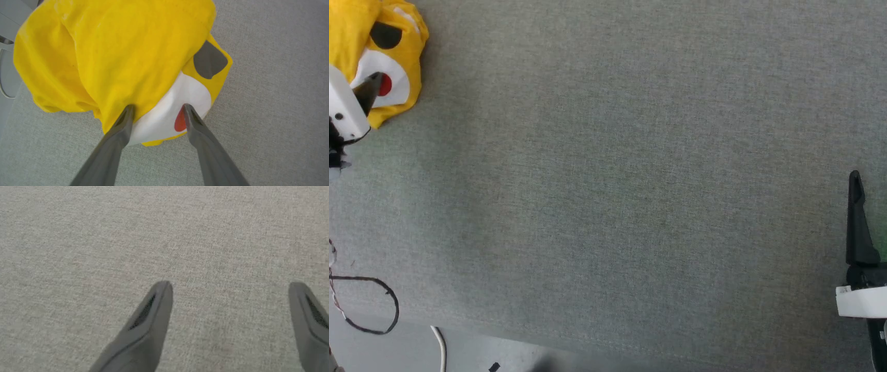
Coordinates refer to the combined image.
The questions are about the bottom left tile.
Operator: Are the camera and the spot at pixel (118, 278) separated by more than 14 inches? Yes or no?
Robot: No
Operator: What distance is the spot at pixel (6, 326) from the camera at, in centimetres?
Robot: It's about 15.1 centimetres away.
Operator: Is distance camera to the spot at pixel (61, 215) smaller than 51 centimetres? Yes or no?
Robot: Yes
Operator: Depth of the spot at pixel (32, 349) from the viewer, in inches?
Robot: 5.5 inches, roughly.
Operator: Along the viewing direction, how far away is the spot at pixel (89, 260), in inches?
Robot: Around 6.9 inches.
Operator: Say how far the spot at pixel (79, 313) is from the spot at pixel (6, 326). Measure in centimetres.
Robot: ~3.2 centimetres
